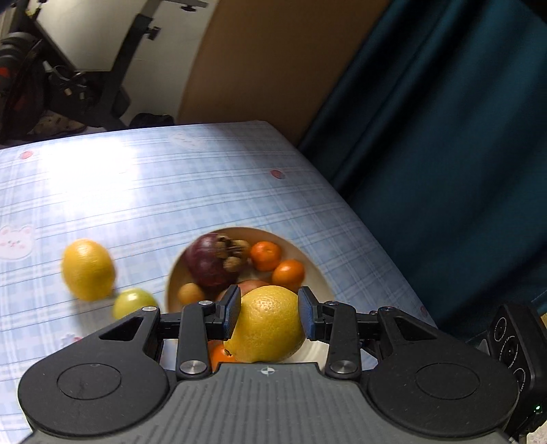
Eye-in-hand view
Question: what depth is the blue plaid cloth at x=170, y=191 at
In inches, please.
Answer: 12.9 in, roughly.

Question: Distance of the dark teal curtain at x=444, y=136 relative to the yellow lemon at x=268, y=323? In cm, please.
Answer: ~45.4 cm

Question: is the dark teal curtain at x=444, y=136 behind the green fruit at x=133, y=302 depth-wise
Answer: yes

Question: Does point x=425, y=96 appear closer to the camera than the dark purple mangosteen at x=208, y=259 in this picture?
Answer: no

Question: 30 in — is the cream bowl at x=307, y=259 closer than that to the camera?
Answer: yes

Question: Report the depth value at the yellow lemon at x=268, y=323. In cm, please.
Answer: Estimated at 13.8 cm.

